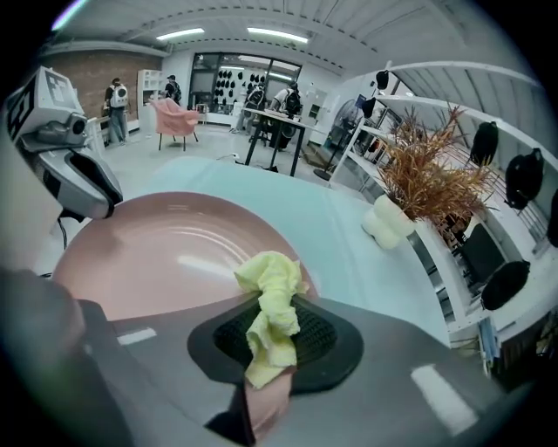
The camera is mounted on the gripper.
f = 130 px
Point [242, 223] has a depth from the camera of 13.4 cm.
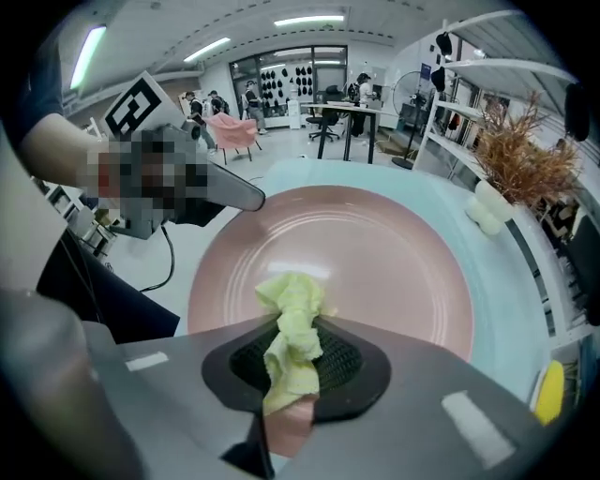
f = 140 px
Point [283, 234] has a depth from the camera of 16.2 cm.
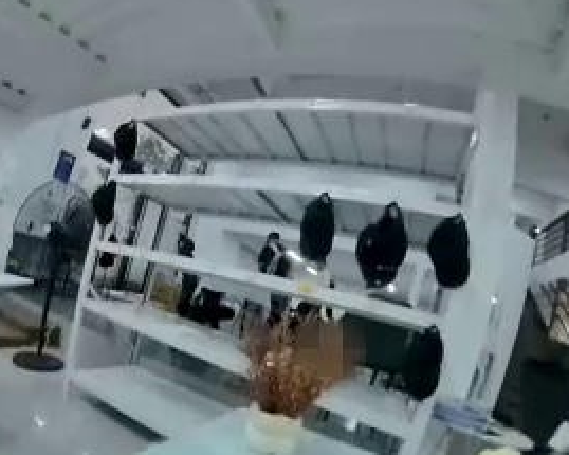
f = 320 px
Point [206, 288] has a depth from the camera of 267.4 cm.
